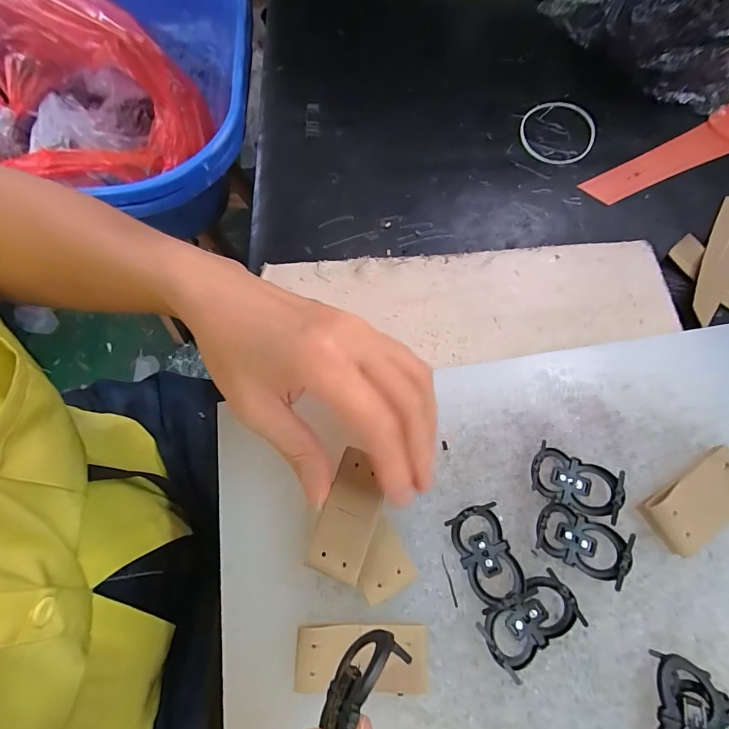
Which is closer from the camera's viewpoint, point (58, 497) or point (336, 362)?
point (336, 362)

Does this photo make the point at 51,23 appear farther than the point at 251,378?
Yes

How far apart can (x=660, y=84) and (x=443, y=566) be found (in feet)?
1.534

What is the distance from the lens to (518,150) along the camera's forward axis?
1.195ft

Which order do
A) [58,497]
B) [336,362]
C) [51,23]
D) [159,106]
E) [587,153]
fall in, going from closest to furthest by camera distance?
[336,362]
[58,497]
[587,153]
[159,106]
[51,23]

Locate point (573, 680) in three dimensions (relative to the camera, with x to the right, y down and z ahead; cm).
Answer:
(10.0, 15.2, 18.6)

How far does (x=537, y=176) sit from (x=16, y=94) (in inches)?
26.28

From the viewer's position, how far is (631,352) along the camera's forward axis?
0.242 metres

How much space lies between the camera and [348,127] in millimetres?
377

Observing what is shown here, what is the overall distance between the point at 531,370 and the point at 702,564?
13.0cm

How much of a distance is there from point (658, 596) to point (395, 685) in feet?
0.461

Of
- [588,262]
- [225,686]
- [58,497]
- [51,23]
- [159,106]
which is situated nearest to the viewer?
[225,686]

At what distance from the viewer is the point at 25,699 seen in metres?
0.184

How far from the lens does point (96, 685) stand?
0.819 feet

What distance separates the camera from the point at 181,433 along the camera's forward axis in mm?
357

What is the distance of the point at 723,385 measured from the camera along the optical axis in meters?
0.238

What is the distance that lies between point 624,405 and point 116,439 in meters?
0.383

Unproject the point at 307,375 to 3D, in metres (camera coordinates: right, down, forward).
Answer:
(-0.023, 0.005, 0.160)

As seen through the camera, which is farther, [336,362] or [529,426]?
[529,426]

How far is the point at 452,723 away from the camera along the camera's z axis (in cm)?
18.1

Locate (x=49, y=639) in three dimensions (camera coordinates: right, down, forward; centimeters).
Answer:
(-15.7, 13.8, 19.3)

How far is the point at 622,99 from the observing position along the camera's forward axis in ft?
1.212
